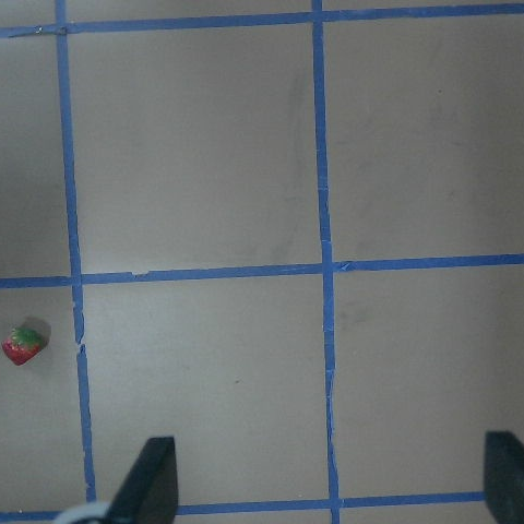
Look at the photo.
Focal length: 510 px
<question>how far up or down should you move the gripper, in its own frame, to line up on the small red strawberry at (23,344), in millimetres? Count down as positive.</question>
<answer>49</answer>
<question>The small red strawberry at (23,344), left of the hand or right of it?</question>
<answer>left</answer>
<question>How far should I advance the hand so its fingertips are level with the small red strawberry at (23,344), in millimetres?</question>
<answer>301</answer>
